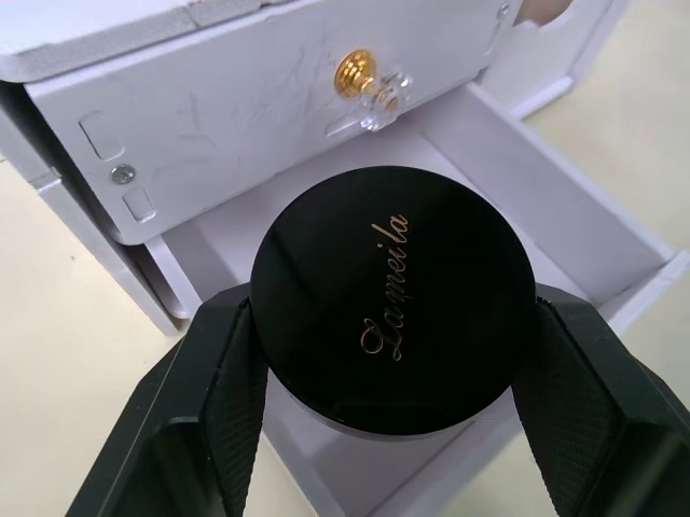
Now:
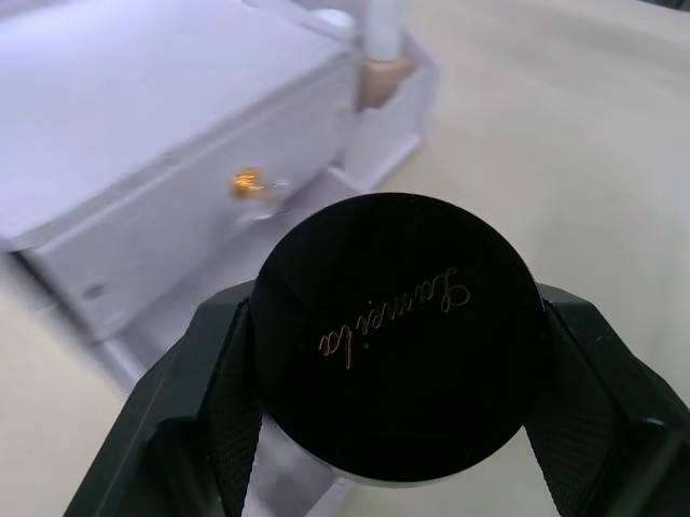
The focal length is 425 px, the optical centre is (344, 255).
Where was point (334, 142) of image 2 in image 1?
[484, 48]
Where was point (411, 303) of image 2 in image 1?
moved
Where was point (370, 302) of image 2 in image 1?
moved
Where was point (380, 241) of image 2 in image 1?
moved
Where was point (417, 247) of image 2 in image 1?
moved
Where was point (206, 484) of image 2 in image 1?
on the gripper
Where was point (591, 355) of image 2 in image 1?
on the gripper
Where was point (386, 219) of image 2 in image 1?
moved
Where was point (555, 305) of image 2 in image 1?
on the gripper
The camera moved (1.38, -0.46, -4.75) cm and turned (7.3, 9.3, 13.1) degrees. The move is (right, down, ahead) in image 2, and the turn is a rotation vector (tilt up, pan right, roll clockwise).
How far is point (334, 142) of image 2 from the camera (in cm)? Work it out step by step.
In image 1: (484, 48)
Lens distortion: small
Without the rotation = (484, 48) rotated by (-7.3, -9.3, -13.1) degrees = (366, 100)
Parallax in y = 100 - 142 = -42 px
Pixels from centre = 100 - 255 = -155 px
Depth = (focal length · move down - pixels from centre · move ahead) / parallax = (425 · (-0.46) - (-155) · (-4.75)) / (-42) = (-195.5 - 736.25) / (-42) = -931.75 / (-42) = 22.2 cm
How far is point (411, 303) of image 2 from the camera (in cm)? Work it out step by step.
In image 1: it moved, so can't triangulate
Depth ≈ 7.4 cm
